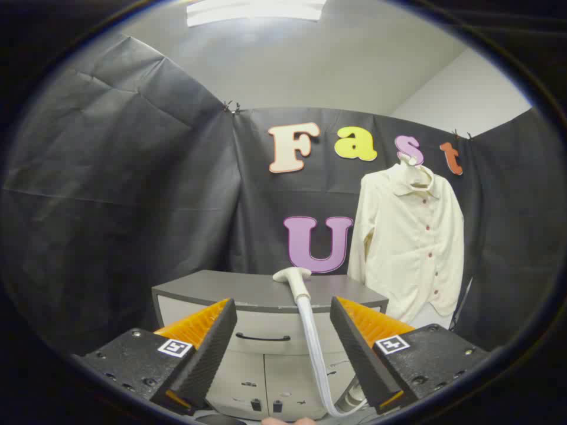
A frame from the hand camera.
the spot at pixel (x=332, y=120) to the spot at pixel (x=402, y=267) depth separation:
51.5 cm.
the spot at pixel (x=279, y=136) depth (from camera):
96.0 cm.
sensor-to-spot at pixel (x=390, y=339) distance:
6.5 cm.
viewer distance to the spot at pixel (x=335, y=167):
91.4 cm.
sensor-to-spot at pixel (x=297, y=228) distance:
89.5 cm.
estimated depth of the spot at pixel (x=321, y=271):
87.1 cm.
